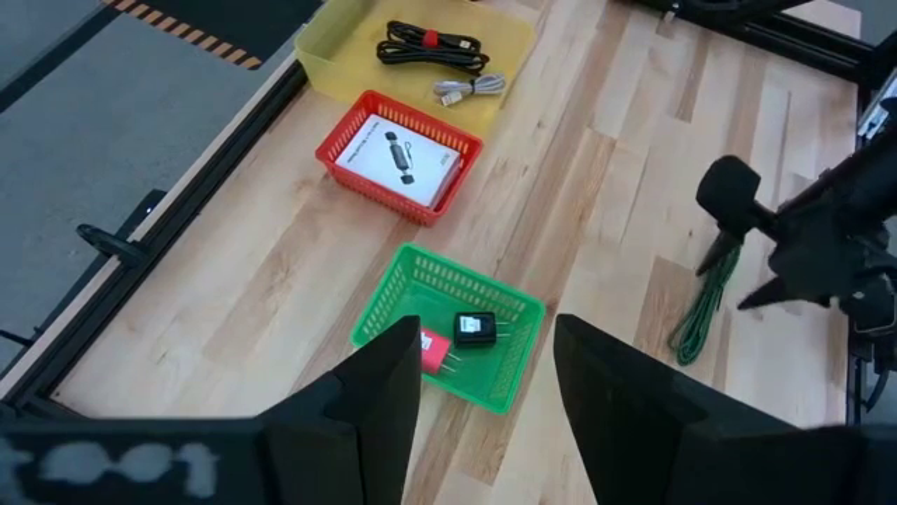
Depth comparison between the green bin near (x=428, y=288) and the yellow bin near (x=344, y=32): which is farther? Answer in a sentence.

That's the yellow bin.

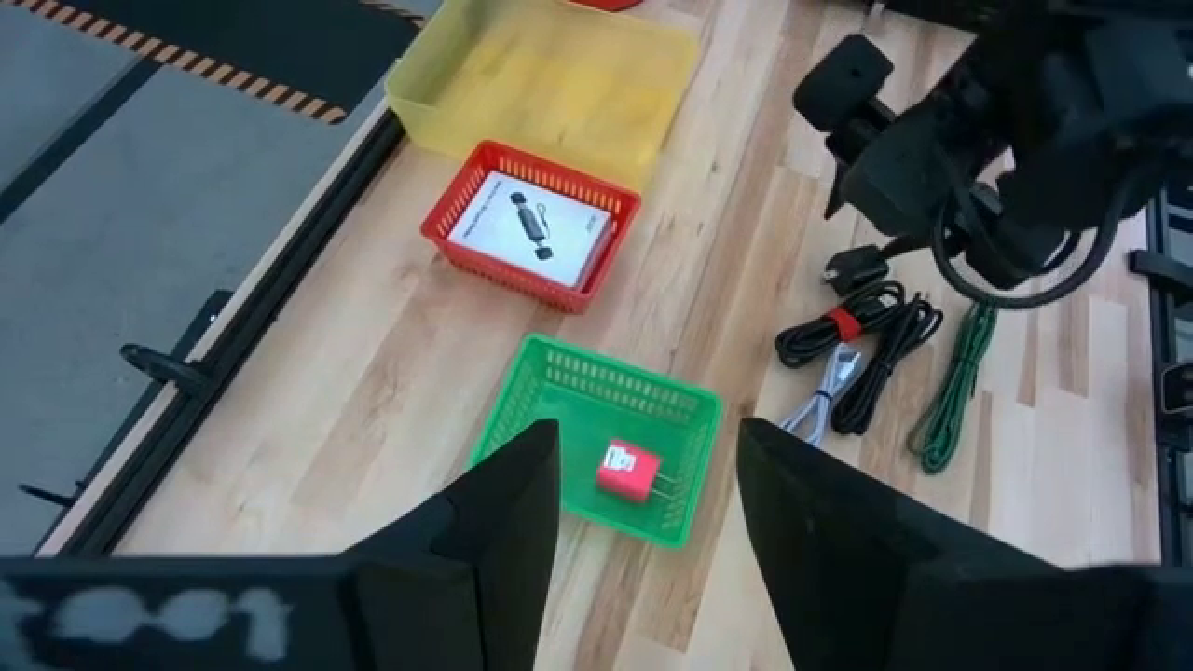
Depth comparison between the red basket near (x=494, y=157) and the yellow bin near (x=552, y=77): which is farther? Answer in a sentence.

That's the yellow bin.

